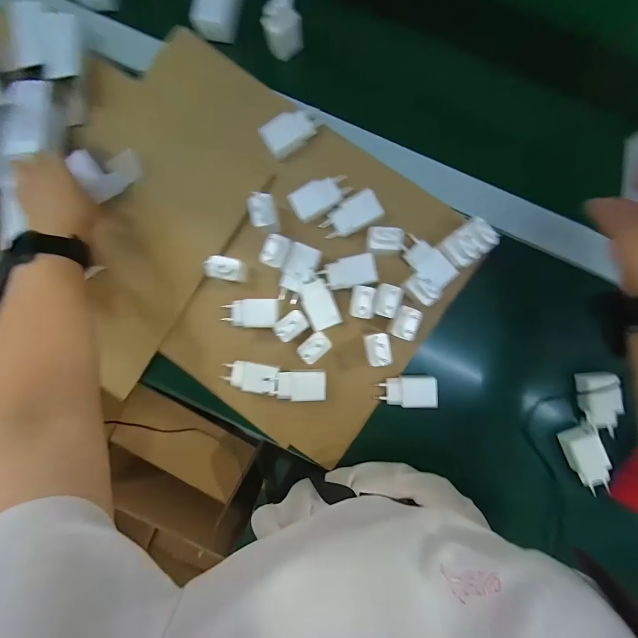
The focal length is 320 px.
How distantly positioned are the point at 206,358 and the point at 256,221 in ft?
0.664

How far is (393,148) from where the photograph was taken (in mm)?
454

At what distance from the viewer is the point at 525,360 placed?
459 mm

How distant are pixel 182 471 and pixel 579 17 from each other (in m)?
1.387

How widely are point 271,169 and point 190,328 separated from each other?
0.250 metres

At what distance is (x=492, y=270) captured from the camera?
1.559 feet

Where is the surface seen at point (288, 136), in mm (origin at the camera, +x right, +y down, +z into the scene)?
(-41, -243, 427)

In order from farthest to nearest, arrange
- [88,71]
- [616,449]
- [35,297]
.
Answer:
1. [88,71]
2. [616,449]
3. [35,297]

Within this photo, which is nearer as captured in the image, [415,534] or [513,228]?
[415,534]

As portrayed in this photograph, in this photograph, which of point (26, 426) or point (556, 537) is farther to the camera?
point (556, 537)

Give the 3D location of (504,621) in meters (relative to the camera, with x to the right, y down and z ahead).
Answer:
(0.095, 0.155, 0.164)

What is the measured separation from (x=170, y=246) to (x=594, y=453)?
2.046 ft

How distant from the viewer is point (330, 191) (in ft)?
1.379

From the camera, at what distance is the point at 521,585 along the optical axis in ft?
0.593

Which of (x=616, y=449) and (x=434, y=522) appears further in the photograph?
(x=616, y=449)

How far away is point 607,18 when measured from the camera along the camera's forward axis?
1.519ft

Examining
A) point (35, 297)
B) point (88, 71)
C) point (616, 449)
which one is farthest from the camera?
point (88, 71)

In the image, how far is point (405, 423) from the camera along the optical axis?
0.557 m

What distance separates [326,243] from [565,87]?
48.5 cm

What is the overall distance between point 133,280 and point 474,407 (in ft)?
1.784

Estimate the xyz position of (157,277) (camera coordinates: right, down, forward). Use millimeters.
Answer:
(-231, -59, 458)

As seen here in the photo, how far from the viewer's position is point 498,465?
470mm

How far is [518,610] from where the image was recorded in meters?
0.168
